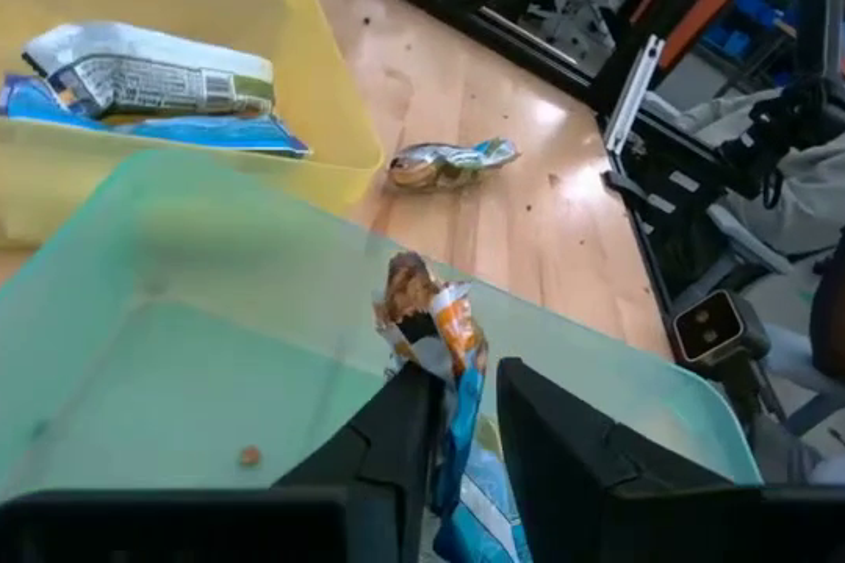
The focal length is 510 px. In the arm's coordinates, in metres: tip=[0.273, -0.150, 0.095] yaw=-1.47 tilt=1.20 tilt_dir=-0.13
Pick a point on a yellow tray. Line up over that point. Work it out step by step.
Yellow tray: pixel (7, 172)
Going straight down, the gripper lands at: (295, 526)
Error right in the picture ≈ -0.126 m
Error up in the picture ≈ 0.079 m
Picture right, in the arm's axes = (cos(yaw), sin(yaw)) = (cos(-1.47), sin(-1.47)) = (0.101, -0.995)
Picture up, in the arm's axes = (-sin(yaw), cos(yaw)) = (0.995, 0.101)
Move = error right * picture right + error up * picture up = -0.126 * (0.101, -0.995) + 0.079 * (0.995, 0.101) = (0.066, 0.133) m
Target = tip + move = (0.273, -0.150) + (0.066, 0.133) = (0.339, -0.017) m
Length of the move = sqrt(0.066^2 + 0.133^2) = 0.148 m
Lined up already (within 0.02 m)? 0.148 >= 0.02, so no
